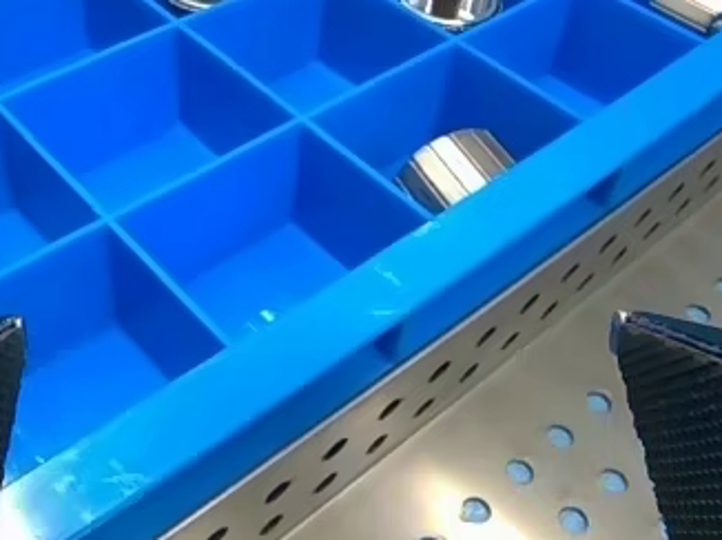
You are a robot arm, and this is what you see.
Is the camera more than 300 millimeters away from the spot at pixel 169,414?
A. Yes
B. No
B
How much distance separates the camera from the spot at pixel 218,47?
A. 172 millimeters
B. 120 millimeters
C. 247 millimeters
C
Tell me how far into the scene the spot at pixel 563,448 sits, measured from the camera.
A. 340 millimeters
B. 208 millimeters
B
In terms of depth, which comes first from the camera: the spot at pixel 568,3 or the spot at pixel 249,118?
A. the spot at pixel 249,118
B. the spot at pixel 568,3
A
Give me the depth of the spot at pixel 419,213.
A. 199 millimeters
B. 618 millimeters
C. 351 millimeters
A
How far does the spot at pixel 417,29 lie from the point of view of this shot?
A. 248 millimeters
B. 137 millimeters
A
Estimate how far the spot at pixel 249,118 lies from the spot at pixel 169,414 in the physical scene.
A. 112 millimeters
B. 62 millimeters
A
